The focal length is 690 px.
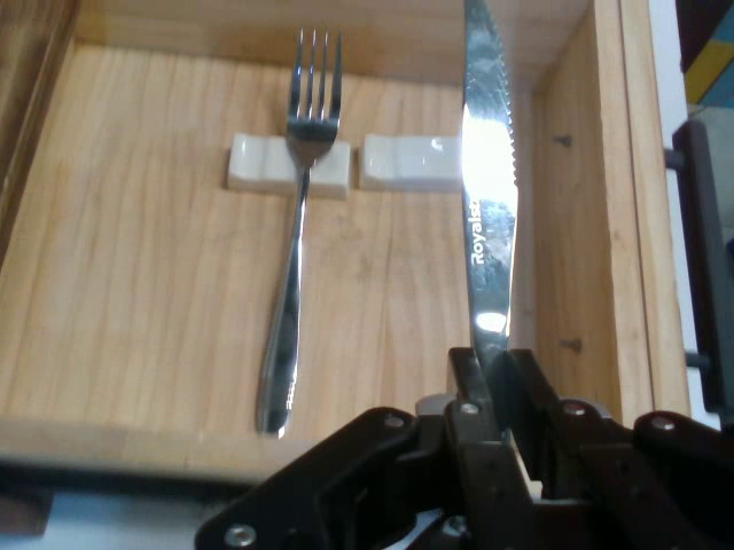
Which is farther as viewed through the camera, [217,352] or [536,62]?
[536,62]

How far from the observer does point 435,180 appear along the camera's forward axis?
43.9 centimetres

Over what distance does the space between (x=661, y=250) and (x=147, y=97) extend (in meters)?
0.329

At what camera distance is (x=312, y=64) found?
44.0 centimetres

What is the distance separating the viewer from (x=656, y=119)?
372 millimetres

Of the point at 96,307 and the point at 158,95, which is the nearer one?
the point at 96,307

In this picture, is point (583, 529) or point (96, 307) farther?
point (96, 307)

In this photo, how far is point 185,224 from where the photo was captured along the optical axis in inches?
16.83

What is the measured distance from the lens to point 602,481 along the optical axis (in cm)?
10.8

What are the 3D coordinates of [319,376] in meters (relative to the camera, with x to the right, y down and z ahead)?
(-0.028, 0.059, 0.396)

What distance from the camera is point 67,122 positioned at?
448 mm

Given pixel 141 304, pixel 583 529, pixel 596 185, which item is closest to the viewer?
pixel 583 529

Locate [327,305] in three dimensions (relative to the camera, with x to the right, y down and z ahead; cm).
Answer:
(-2.4, 1.9, 41.3)

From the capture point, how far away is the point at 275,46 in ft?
1.523

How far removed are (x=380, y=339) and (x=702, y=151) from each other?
0.750 feet

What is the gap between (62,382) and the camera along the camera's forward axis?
0.384 m

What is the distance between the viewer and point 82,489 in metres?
0.321

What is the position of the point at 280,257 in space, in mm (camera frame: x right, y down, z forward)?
(-54, -10, 424)

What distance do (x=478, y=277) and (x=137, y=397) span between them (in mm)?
261

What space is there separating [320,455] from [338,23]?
369 millimetres

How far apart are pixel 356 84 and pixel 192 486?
292mm

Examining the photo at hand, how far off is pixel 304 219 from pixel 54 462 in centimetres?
20.7

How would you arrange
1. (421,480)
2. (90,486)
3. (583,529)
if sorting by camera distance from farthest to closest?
(90,486), (421,480), (583,529)
